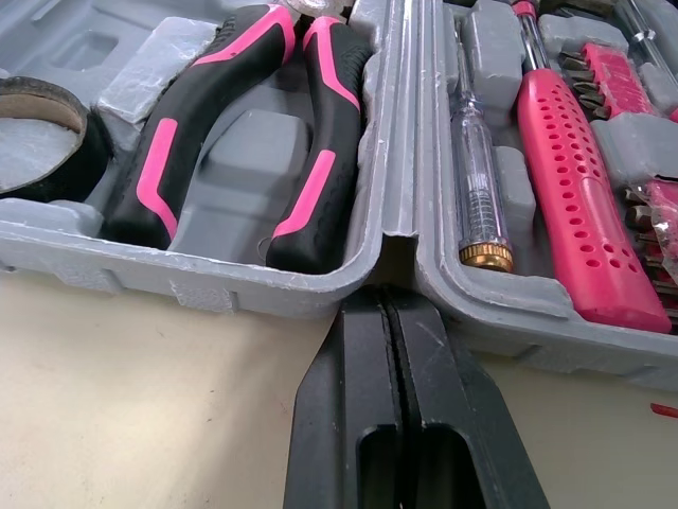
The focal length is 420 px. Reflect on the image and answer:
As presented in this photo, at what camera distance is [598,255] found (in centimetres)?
9.6

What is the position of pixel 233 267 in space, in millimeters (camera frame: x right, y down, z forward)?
(-20, 2, 76)

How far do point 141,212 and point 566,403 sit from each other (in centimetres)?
9.7

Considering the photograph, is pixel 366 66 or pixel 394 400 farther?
pixel 366 66

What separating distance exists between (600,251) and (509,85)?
0.069 metres

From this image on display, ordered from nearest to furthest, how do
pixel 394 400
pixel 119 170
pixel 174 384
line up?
pixel 394 400, pixel 174 384, pixel 119 170

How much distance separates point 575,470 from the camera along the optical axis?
0.269ft

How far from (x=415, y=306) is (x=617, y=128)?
3.94 inches

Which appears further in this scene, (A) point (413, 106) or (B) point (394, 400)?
(A) point (413, 106)

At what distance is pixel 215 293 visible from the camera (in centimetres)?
8.0

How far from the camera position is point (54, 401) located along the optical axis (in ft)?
0.258

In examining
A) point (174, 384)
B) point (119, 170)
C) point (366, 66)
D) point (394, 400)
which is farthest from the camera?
point (366, 66)

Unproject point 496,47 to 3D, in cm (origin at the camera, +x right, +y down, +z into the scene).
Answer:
(5.4, -7.5, 14.8)

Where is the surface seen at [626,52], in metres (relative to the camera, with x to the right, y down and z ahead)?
(0.112, -0.081, 0.166)

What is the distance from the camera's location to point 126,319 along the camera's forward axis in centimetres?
8.8

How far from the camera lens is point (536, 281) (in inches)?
3.39

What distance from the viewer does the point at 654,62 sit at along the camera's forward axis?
169 mm

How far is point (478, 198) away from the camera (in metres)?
0.104

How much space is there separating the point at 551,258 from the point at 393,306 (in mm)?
54

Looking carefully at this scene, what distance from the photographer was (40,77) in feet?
0.372

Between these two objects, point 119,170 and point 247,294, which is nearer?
point 247,294

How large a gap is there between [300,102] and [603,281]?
0.314 ft

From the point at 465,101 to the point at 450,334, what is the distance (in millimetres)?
85
